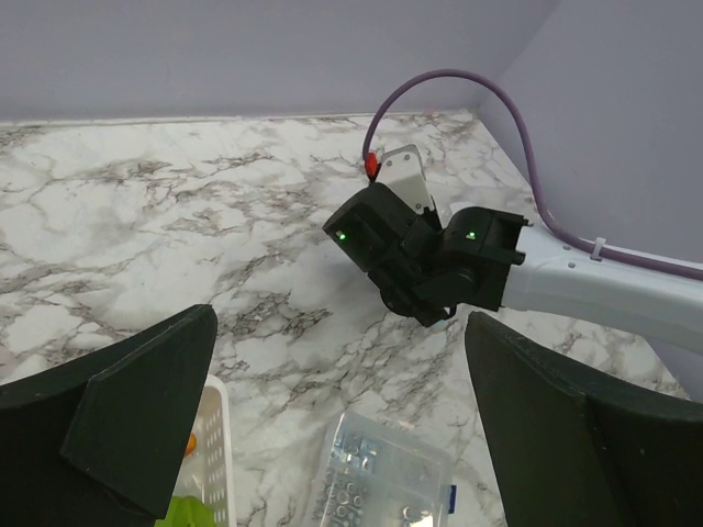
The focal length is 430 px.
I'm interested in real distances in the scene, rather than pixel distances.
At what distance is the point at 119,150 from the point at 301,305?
294 millimetres

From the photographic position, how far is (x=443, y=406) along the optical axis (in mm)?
521

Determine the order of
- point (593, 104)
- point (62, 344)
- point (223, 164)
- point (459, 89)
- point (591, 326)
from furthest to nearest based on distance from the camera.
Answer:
point (459, 89) → point (593, 104) → point (591, 326) → point (223, 164) → point (62, 344)

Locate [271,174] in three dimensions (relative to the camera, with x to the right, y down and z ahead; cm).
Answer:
(-11.6, -13.3, 60.5)

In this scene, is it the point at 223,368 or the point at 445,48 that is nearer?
the point at 223,368

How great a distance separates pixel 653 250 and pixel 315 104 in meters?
0.641

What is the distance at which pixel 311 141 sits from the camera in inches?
26.54

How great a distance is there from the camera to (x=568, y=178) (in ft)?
2.763

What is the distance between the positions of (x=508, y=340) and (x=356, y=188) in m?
0.567

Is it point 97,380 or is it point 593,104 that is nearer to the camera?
point 97,380

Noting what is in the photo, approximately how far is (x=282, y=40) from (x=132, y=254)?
340mm

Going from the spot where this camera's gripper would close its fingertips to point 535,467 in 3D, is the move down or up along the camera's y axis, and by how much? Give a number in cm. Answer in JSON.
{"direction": "down", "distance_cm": 2.3}

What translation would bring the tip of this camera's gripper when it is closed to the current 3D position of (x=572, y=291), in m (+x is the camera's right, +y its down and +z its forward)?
(0.174, -0.001, 0.179)

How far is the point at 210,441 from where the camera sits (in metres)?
0.362

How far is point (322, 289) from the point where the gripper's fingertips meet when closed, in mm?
390

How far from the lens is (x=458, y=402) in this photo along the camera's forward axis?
1.750 feet

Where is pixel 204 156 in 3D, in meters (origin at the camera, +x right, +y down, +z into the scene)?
(-0.200, -0.150, 0.573)

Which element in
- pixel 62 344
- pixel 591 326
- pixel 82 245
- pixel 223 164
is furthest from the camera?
pixel 591 326

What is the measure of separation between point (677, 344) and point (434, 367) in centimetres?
27.6

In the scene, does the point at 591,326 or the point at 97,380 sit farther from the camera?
the point at 591,326

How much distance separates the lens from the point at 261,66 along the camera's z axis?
589 mm

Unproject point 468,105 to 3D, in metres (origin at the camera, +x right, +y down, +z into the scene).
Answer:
(0.249, -0.356, 0.937)

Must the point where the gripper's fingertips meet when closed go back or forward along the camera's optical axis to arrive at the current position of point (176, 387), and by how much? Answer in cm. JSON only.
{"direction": "back", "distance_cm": 3.2}

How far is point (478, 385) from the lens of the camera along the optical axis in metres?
0.131

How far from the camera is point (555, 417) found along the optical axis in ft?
0.267

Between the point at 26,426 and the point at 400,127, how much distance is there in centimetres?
79.6

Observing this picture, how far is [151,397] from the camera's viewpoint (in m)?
0.103
